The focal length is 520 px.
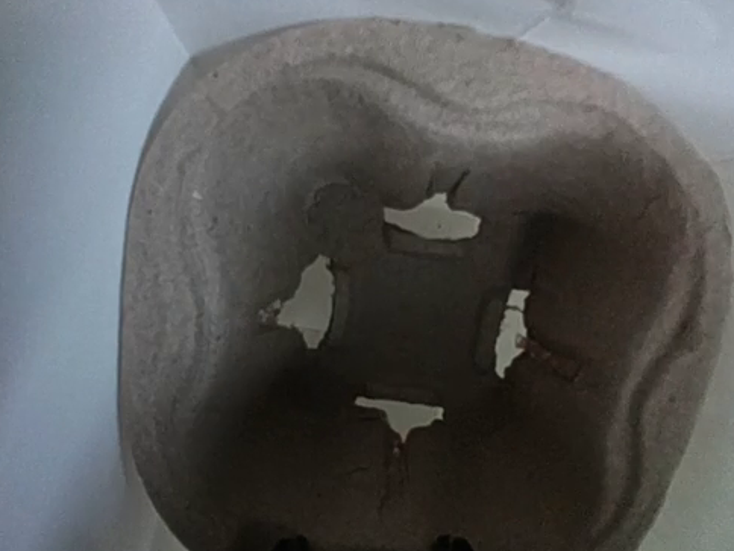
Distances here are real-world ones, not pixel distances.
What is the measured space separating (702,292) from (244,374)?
0.088 metres

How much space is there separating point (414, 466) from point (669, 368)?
5.5cm

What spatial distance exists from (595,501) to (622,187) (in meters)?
0.058

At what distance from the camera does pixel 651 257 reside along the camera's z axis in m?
0.083

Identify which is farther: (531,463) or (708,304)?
(531,463)

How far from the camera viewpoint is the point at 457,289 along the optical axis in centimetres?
11.8

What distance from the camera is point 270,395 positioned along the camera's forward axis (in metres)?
0.110

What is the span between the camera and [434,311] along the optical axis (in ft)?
0.391

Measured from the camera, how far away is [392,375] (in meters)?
0.121

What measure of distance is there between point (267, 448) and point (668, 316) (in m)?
0.081

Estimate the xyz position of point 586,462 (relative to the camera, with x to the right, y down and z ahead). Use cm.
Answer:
(4.2, 3.5, 8.9)

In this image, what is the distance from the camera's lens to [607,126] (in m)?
0.078

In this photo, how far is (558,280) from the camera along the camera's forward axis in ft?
0.342

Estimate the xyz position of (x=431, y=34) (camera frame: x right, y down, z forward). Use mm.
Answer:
(10, -39, 77)

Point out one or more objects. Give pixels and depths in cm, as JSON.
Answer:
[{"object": "brown pulp cup carrier", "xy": [420, 322], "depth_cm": 12.0}]

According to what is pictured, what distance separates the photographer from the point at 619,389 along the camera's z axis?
8.4 cm
